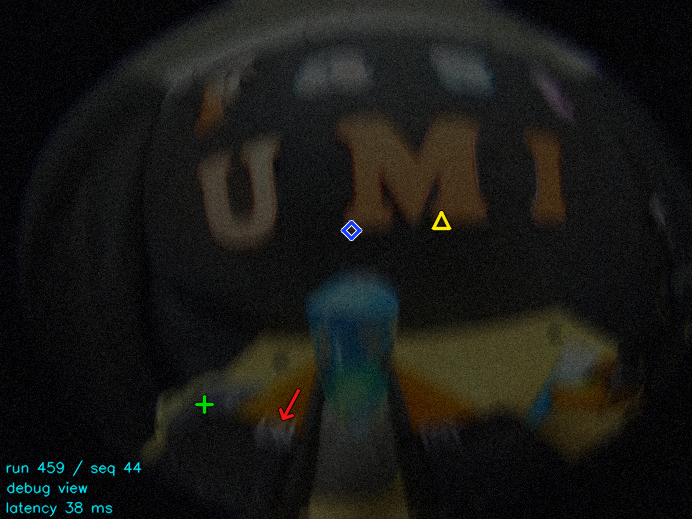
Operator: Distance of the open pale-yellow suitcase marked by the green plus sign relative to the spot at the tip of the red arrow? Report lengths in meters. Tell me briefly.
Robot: Around 0.494m, point to point.
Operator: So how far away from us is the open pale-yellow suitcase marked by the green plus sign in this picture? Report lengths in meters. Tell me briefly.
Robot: Somewhere near 0.340m.
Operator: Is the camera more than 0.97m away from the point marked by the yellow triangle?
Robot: no
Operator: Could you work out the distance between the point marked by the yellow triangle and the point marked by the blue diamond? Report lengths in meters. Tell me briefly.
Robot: Close to 0.229m.
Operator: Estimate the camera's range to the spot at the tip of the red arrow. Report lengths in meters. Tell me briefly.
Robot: Looks like 0.075m.
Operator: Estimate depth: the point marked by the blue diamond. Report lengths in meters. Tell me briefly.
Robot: Maybe 0.567m.
